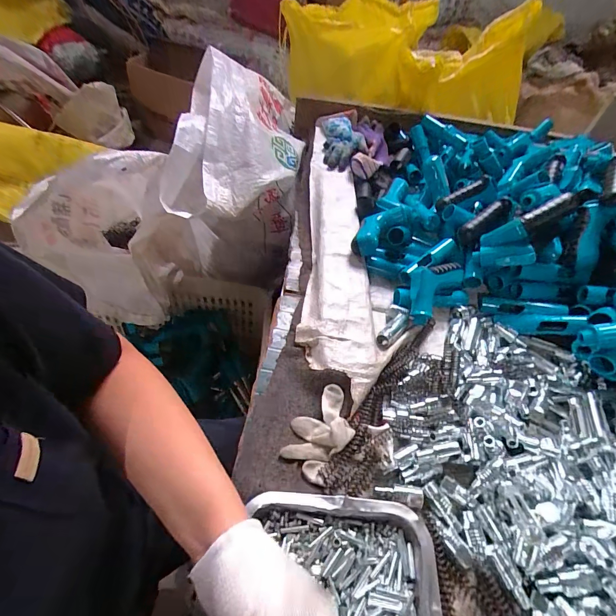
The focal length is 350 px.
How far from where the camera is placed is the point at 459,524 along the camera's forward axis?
36.7 centimetres

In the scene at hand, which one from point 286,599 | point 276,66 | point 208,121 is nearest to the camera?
point 286,599

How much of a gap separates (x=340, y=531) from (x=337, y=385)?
0.154m

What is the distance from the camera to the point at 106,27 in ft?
6.068

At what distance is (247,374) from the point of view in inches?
39.89

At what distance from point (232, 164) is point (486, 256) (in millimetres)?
476

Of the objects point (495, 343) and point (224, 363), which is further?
point (224, 363)

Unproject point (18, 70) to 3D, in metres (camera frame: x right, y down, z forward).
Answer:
(-1.231, -1.011, 1.477)

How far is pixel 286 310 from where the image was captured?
54.0 cm

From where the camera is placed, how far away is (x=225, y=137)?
2.161ft

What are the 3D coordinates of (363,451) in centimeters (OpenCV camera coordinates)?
(6.3, 16.3, 39.5)

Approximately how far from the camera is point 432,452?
39.4 centimetres

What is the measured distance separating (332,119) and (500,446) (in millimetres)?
779

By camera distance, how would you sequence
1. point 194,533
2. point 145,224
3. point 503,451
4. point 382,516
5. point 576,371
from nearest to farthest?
1. point 194,533
2. point 382,516
3. point 503,451
4. point 576,371
5. point 145,224

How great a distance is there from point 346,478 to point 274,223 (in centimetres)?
56.8

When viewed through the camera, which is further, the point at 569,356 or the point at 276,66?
the point at 276,66

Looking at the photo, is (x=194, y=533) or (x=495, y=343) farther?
(x=495, y=343)

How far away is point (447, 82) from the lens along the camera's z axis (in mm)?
1002

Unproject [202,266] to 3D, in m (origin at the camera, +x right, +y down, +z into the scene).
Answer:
(-0.302, -0.118, 0.989)

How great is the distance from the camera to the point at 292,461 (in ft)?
1.282

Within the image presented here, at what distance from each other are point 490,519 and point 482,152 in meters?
0.719

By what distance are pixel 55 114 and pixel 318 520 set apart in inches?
79.35

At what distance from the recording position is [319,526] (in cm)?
34.3
